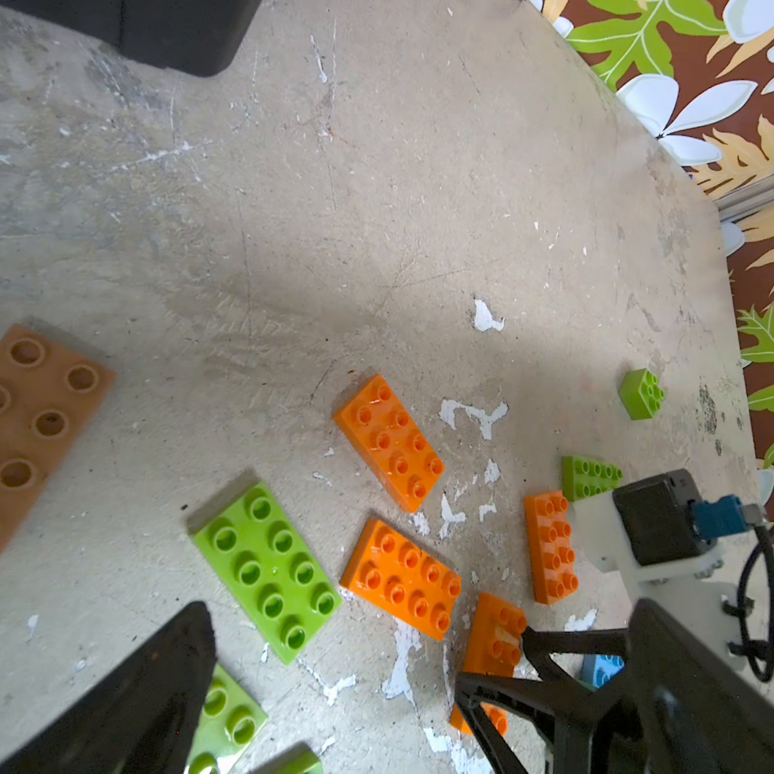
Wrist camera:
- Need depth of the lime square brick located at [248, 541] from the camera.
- Approx. 0.173 meters
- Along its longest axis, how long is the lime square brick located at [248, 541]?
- Approx. 0.063 meters
